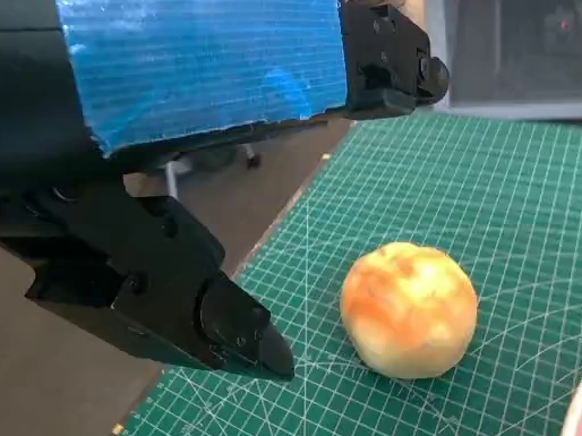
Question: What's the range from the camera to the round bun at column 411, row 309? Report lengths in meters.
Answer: ~0.227 meters

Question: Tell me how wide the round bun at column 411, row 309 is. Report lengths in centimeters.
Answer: ~7.5 centimeters

